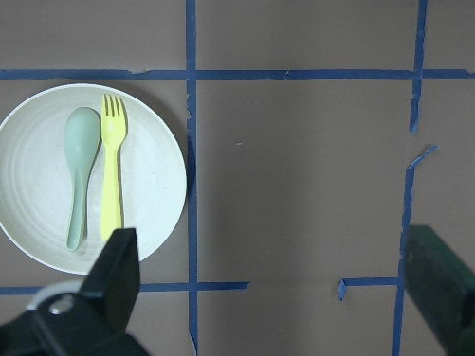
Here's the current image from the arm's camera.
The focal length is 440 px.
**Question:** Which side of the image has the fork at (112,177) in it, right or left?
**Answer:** left

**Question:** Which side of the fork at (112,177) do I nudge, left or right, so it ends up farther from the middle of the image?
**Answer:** right

